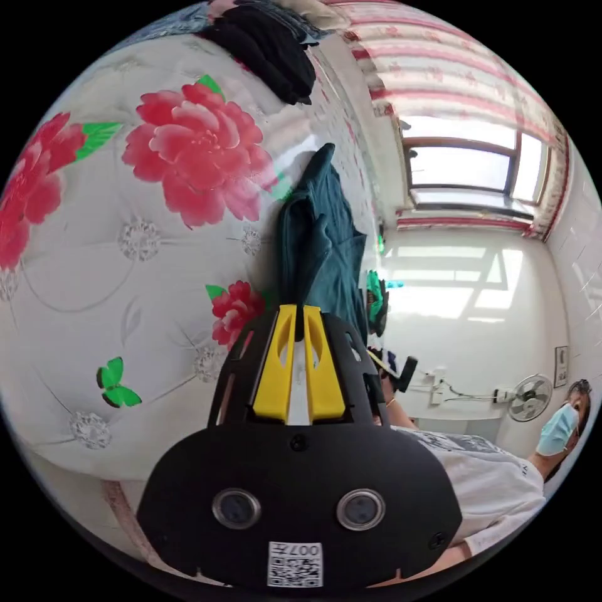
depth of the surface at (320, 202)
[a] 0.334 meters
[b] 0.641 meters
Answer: [a]
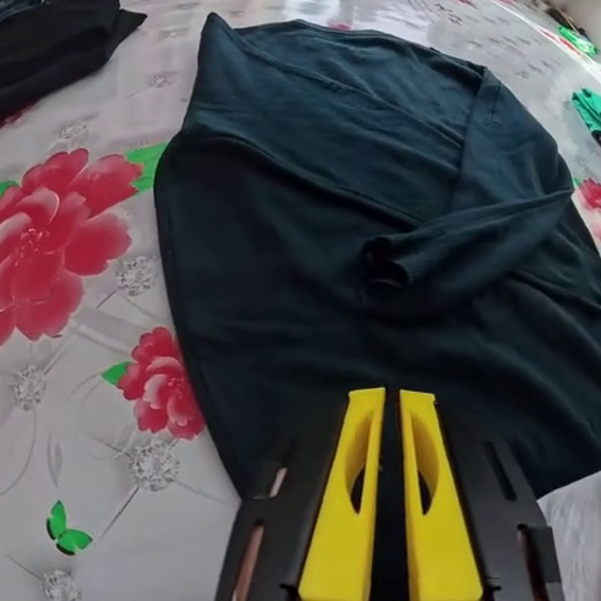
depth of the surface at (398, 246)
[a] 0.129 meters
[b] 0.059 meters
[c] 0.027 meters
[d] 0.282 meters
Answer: [d]
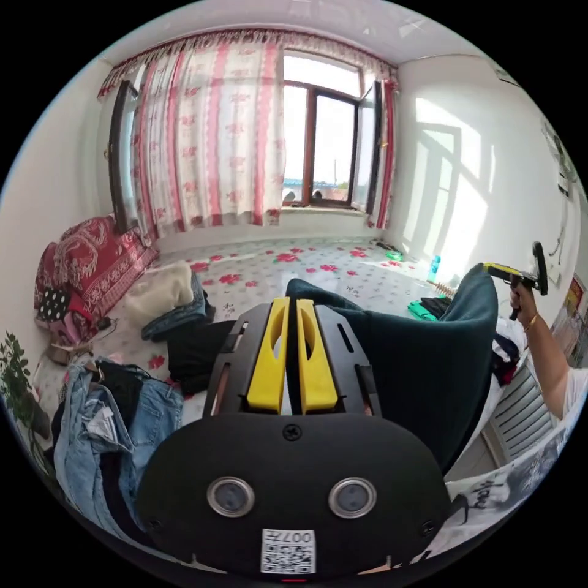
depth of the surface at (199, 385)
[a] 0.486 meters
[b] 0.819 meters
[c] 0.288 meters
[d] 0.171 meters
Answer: [a]
